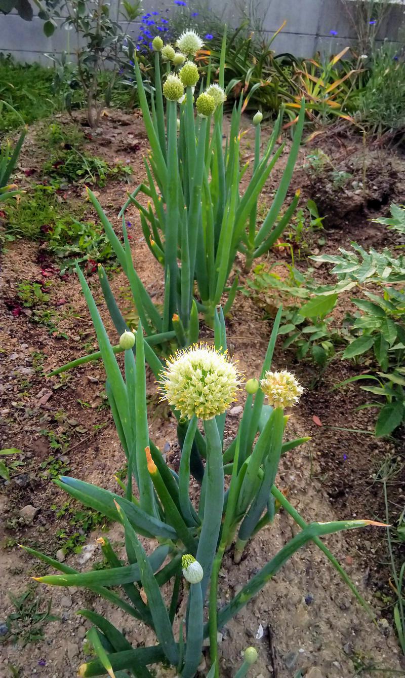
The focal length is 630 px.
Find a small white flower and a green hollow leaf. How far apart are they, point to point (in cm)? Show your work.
Small white flower: at (200, 381), depth: about 55.1 cm
Green hollow leaf: at (107, 573), depth: about 60.3 cm
Difference in the image plane: about 20.6 cm
Depth difference = 60.3 - 55.1 = 5.2 cm
Straight-line distance = sqrt(difference in the image plane^2 + depth difference^2) = sqrt(20.6^2 + 5.2^2) = 21.2 cm
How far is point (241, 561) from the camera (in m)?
0.82
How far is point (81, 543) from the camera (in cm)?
89.1
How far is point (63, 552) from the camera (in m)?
0.88
